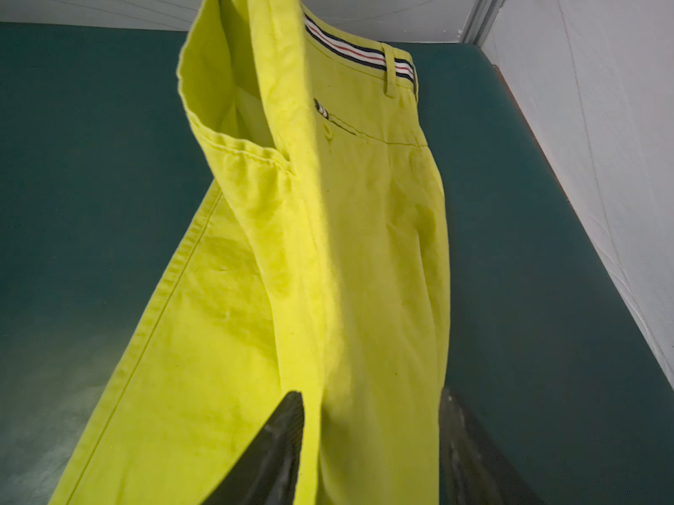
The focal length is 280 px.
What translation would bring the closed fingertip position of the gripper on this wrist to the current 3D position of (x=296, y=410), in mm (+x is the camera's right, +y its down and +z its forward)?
(-23, -1, -1)

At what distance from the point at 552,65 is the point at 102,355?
24.04 inches

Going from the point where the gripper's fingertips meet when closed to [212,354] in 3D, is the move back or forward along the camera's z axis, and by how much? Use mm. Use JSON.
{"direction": "forward", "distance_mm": 138}

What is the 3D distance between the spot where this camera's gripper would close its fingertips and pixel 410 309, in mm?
165

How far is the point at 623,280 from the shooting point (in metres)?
0.311

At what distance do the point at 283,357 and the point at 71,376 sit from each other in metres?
0.152

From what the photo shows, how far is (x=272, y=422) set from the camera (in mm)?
89

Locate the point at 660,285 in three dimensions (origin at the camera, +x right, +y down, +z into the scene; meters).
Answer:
(0.365, 0.035, 0.285)

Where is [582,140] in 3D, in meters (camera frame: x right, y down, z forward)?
(0.337, -0.143, 0.356)

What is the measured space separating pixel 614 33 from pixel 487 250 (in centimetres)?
28.7

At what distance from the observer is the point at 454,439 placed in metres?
0.075

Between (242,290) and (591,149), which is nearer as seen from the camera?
(242,290)

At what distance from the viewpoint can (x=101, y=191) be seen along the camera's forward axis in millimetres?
289

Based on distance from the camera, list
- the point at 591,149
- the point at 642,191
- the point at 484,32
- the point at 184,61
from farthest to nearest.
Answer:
the point at 484,32 → the point at 591,149 → the point at 642,191 → the point at 184,61

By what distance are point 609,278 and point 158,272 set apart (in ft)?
1.580

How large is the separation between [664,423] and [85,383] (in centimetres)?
50.2

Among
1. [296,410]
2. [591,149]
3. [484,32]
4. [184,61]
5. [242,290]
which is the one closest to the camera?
[296,410]

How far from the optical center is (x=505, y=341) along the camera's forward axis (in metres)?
0.266

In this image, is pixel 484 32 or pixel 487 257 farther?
pixel 484 32

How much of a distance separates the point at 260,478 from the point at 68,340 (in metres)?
0.239

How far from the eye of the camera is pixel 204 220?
28.2cm

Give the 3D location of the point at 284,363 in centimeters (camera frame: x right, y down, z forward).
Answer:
(-3.7, 7.5, 21.1)

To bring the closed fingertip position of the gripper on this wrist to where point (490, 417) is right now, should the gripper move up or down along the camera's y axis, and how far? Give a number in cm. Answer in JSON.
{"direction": "down", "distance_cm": 8.5}

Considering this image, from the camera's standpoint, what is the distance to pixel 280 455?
84 millimetres

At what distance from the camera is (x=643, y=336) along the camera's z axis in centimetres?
28.3

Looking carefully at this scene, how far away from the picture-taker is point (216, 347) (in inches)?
9.28
